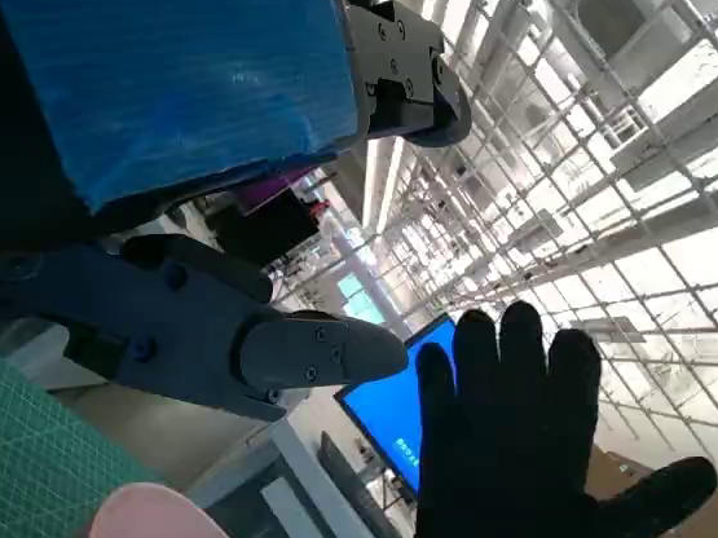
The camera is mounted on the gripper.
The range from the camera to the surface at (422, 340) is 1.23 m.
The distance between the lens and the surface at (679, 142) is 2.76 m.
Looking through the camera, the surface at (250, 215) is about 1.87 m away.
Of the surface at (236, 527) and the surface at (703, 164), the lower depth value goes to the surface at (236, 527).
The depth at the surface at (695, 71) is 2.49 m.
The surface at (603, 225) is at a depth of 3.78 m.
